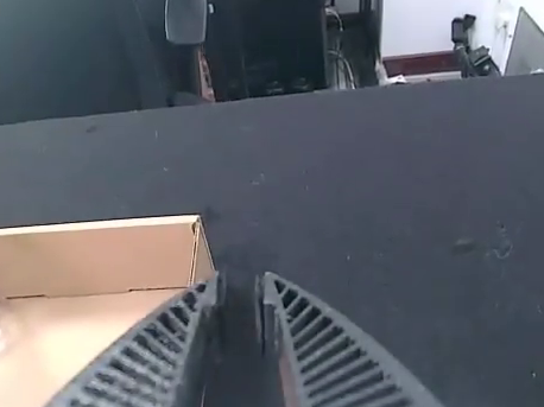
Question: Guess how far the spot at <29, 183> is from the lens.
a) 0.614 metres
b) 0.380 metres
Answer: b) 0.380 metres

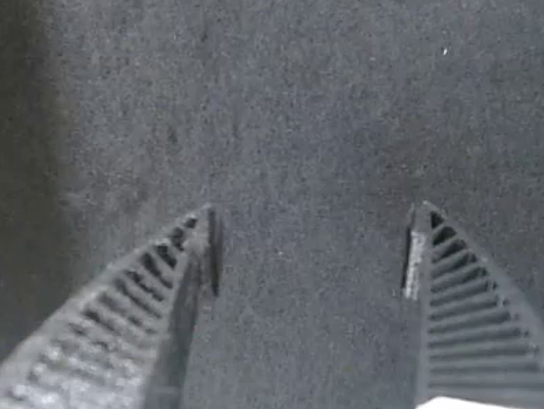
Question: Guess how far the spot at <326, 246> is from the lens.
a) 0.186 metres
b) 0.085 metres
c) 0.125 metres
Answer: a) 0.186 metres

